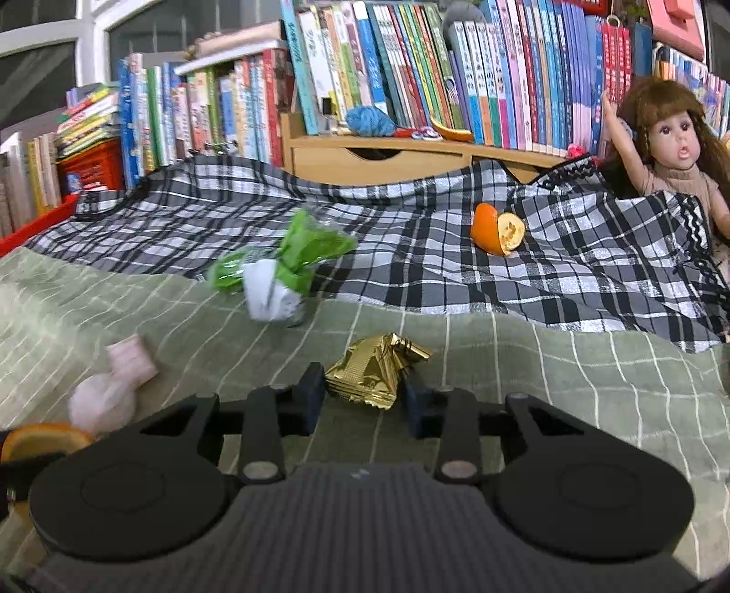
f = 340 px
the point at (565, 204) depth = 334 mm
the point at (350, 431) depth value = 153 mm
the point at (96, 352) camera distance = 191 mm
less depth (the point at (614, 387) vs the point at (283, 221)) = The point at (614, 387)
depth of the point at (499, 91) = 349 mm
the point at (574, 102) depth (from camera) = 342 mm
